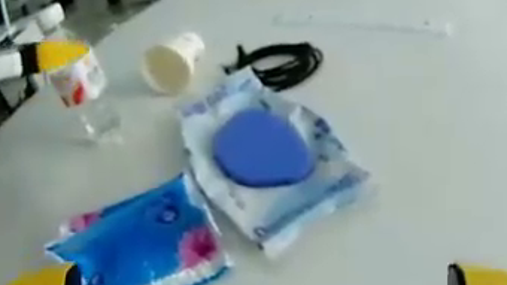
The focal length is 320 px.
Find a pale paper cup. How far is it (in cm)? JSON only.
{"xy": [173, 61], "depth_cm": 38.0}
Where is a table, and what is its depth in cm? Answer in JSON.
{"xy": [480, 123], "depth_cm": 26.3}
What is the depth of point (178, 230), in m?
0.230
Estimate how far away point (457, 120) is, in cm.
27.3
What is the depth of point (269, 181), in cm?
25.2
